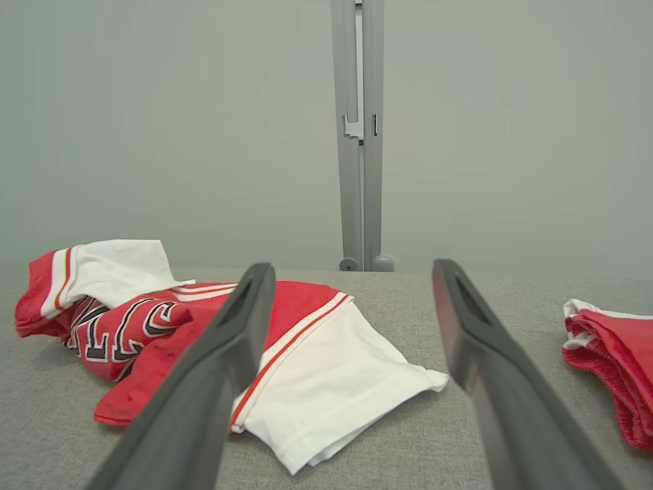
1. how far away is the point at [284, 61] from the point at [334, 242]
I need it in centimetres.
roughly 32.5cm
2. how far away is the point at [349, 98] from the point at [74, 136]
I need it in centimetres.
roughly 52.6cm
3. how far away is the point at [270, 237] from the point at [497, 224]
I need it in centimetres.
roughly 41.8cm
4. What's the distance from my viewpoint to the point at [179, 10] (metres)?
roughly 0.629m
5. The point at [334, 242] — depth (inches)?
roughly 29.8in
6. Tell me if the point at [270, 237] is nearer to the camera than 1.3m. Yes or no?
yes
